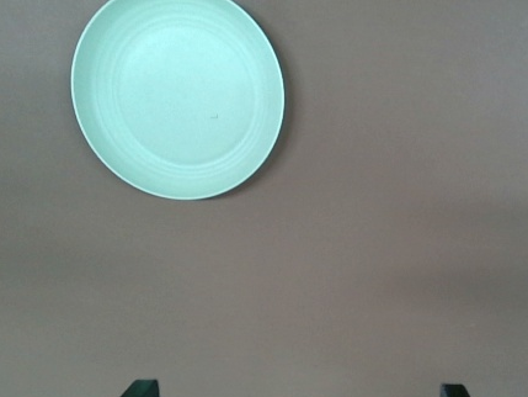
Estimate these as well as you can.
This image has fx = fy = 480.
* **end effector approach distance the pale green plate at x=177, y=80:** 381 mm.
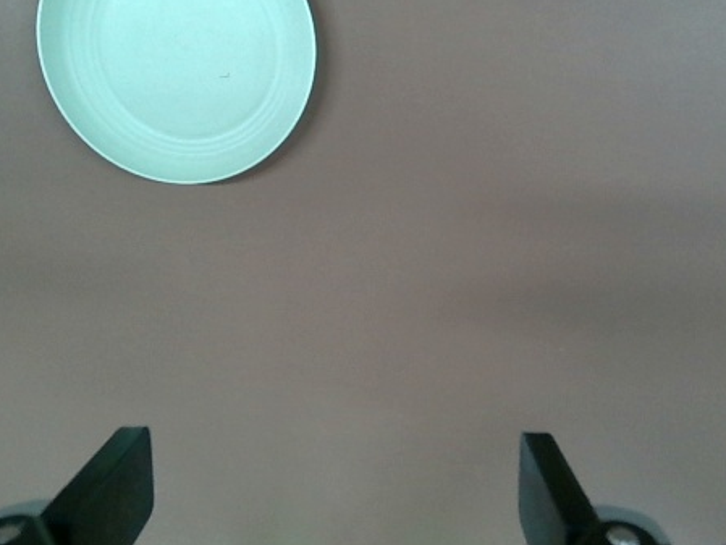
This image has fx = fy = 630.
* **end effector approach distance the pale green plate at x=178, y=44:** 385 mm.
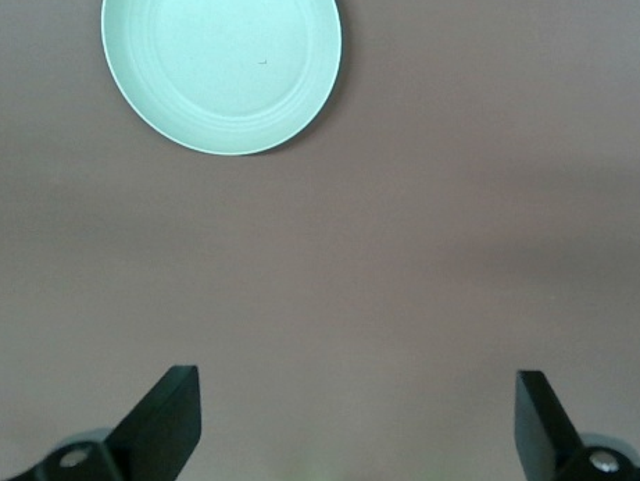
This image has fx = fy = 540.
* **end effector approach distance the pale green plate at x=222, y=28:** 383 mm.
